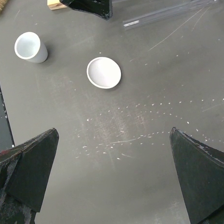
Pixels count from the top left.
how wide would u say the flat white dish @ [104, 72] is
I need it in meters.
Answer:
0.053
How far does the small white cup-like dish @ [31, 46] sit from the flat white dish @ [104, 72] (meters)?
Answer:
0.128
